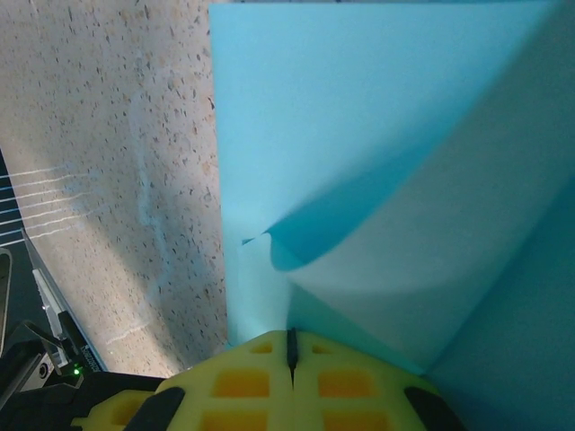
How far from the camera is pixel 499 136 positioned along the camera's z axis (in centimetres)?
4.7

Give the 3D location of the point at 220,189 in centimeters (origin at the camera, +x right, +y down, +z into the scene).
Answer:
(-2.0, -0.9, 10.1)

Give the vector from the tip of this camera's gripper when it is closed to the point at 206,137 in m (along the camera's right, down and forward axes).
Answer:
(-0.025, -0.058, 0.006)

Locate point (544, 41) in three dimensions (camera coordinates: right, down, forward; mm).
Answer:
(30, -21, 41)

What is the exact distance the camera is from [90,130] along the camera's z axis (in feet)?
0.567

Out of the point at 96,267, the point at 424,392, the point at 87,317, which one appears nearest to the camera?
the point at 424,392

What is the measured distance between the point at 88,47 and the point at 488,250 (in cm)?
16.4

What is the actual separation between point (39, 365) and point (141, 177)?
0.087 metres

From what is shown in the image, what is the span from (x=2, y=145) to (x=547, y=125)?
568mm

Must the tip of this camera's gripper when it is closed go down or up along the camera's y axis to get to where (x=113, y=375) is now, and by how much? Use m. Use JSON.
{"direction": "down", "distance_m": 0.022}

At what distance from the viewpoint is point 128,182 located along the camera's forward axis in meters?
0.155

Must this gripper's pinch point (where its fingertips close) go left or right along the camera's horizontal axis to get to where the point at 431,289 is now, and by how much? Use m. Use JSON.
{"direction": "right", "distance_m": 0.024}

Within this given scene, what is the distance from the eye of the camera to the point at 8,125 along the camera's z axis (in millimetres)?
361

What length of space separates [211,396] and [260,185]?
48 millimetres

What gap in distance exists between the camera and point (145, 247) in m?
0.162

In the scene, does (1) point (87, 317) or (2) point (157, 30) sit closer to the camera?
(2) point (157, 30)

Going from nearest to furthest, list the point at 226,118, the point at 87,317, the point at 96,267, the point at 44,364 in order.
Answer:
1. the point at 226,118
2. the point at 44,364
3. the point at 96,267
4. the point at 87,317

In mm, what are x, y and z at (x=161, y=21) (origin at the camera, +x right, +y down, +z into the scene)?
(-36, -56, 99)

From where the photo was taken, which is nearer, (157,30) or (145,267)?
(157,30)

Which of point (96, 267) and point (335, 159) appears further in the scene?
point (96, 267)

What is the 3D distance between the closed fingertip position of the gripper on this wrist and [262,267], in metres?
0.023

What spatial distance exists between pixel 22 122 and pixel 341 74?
34.1cm

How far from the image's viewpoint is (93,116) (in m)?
0.162

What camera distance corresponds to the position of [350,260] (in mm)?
73

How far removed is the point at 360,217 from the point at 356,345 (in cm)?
3.0

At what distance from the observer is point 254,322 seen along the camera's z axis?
0.108m

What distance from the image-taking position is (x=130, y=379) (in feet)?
0.413
